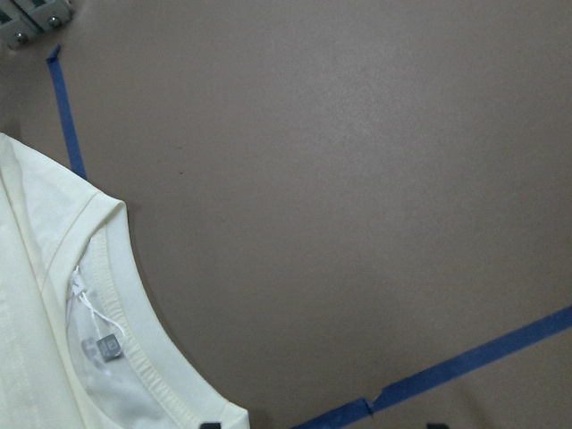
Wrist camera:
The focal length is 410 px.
Range to pixel 435,87? -> I'd estimate 28.4 centimeters.
i need the depth for pixel 357,105 -> 29.1 centimeters from the camera.
what depth is pixel 67,379 at -> Its depth is about 26.1 centimeters.
Depth reading at pixel 454,316? -> The camera is 23.5 centimeters from pixel 454,316.
